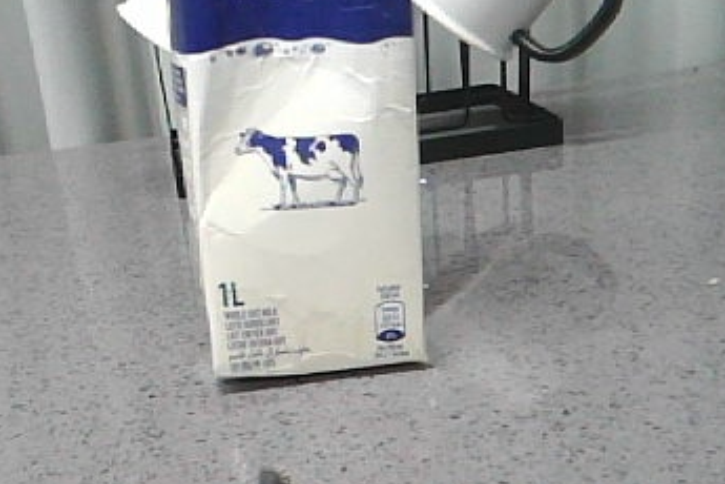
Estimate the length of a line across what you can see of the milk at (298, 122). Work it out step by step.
Real size ≈ 7.3 cm
Edge pixels: (181, 127), (415, 118)
Size in pixels = √((415 − 181)² + (127 − 118)²) = 234 px
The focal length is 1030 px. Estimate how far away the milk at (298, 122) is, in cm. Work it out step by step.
Depth = focal length × real size ÷ size in pixels = 1030 × 7.3 ÷ 234 = 32.1 cm
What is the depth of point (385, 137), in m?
0.321
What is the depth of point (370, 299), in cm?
34.3
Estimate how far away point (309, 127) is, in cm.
32.0
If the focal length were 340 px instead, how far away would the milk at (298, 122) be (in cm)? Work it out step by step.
Depth = focal length × real size ÷ size in pixels = 340 × 7.3 ÷ 234 = 10.6 cm
